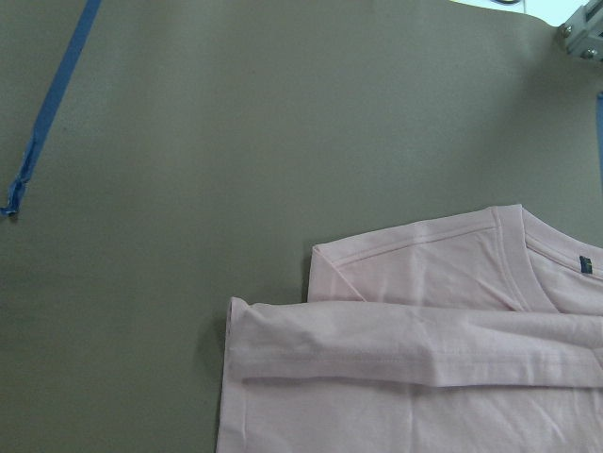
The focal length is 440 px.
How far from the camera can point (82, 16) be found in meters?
0.306

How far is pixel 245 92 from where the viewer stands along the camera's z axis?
0.308 metres

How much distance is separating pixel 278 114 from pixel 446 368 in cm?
19.9

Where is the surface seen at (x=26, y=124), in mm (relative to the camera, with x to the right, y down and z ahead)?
(-173, -66, 275)

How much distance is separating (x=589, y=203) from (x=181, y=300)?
299mm

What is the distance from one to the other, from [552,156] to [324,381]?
0.243 meters

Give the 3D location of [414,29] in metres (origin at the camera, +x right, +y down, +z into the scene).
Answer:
(0.090, -0.160, 0.352)

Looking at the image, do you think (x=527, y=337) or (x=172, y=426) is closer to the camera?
(x=172, y=426)

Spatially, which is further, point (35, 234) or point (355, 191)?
point (355, 191)

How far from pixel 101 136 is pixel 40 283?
0.098m

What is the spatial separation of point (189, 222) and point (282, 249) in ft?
0.196

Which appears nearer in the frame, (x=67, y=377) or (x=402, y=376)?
(x=67, y=377)

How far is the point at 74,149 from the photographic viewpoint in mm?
274

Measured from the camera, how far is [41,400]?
228mm

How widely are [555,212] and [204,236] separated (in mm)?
249

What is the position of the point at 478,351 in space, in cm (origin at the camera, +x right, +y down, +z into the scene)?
(11.0, 7.6, 27.3)

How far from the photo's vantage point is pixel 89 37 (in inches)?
11.87

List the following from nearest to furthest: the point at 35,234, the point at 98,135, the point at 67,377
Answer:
the point at 67,377 → the point at 35,234 → the point at 98,135

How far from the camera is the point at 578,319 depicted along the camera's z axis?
0.957ft

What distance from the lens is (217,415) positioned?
0.787ft

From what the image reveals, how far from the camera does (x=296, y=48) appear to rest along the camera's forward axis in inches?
12.88

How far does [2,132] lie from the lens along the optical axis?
27.0 cm

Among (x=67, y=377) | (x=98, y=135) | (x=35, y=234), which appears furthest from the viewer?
(x=98, y=135)
